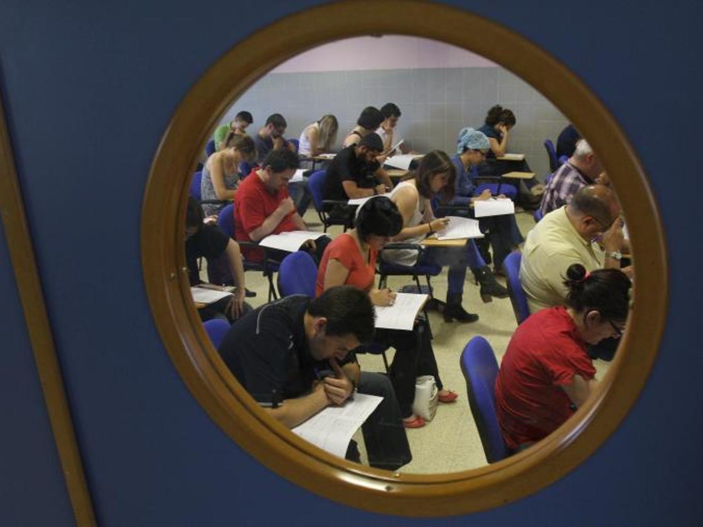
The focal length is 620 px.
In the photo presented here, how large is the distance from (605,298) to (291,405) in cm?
98

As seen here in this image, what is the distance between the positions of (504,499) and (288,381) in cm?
94

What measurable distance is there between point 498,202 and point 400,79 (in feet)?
9.40

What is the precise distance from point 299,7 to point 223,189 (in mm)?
3516

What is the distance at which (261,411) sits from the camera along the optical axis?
140 centimetres

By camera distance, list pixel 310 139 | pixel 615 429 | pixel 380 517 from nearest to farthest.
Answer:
pixel 615 429, pixel 380 517, pixel 310 139

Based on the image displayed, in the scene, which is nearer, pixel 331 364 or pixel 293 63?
pixel 331 364

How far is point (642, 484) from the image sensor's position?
3.80ft

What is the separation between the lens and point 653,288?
1.00 m

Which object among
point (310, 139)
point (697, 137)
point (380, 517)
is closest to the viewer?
point (697, 137)

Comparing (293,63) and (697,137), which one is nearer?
(697,137)

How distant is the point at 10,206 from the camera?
52.3 inches

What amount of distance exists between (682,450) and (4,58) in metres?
1.50

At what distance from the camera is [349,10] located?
3.42 ft

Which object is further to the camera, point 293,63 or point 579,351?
point 293,63

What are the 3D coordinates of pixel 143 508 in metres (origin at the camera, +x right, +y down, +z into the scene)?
(-0.53, 0.62, 1.58)

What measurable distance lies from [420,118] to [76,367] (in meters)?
5.73

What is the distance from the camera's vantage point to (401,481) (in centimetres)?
130

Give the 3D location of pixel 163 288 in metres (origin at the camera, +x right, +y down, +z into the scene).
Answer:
(-0.40, 0.05, 1.31)

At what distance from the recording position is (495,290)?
436cm

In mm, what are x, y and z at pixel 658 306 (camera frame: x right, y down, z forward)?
(500, 70, 1009)

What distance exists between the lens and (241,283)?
3.22m

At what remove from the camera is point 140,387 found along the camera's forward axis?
56.5 inches
